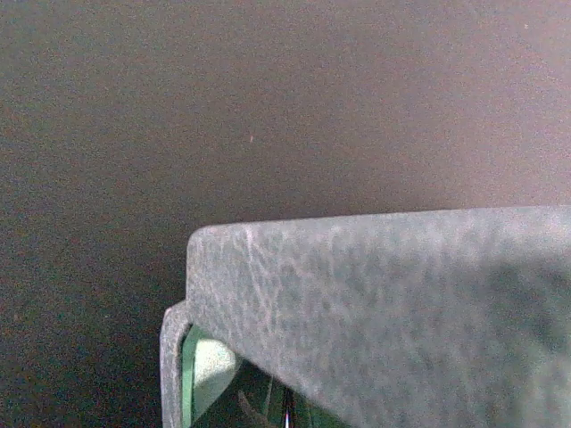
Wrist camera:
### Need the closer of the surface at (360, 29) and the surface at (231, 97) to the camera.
The surface at (231, 97) is closest.

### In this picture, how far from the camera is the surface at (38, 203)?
Maybe 7.1 cm.

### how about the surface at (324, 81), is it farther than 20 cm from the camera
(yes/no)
no

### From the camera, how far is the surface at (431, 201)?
It's roughly 14.6 cm from the lens.

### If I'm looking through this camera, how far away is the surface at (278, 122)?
I'd say 10.5 cm.

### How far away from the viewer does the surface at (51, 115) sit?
Estimated at 7.3 cm.

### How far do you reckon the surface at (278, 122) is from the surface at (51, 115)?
Around 5.8 cm.

